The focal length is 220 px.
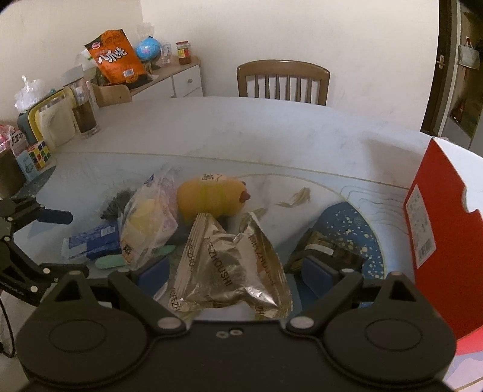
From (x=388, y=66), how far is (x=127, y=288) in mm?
1295

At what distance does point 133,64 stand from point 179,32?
22.77 inches

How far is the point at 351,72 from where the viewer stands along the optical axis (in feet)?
2.884

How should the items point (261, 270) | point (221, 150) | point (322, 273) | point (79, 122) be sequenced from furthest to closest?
point (79, 122), point (221, 150), point (261, 270), point (322, 273)

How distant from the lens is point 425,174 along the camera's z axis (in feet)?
0.625

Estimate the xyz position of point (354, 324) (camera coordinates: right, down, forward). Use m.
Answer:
(0.033, 0.034, 0.051)

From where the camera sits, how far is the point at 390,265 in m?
0.193

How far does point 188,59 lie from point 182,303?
1.236 m

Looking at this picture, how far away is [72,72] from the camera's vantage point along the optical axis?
35.9 cm

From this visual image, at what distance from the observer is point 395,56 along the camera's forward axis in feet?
2.363

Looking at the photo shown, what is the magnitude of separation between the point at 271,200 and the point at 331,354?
0.235 m

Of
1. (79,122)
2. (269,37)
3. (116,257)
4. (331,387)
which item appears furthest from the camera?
(269,37)

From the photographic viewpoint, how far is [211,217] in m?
0.213

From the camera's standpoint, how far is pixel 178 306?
18.1 cm

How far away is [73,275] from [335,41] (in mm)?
1227

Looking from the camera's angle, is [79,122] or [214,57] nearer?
[79,122]

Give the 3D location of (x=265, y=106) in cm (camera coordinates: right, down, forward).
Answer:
(6.8, -23.8, 50.2)

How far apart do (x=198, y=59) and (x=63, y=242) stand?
3.942 feet

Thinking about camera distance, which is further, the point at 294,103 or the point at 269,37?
the point at 269,37

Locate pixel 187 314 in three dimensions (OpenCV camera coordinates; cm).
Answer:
(-4.3, 9.6, 17.7)

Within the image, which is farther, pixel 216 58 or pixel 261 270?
pixel 216 58

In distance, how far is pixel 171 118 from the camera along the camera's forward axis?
19.23 inches

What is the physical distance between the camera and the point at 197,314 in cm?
17.6
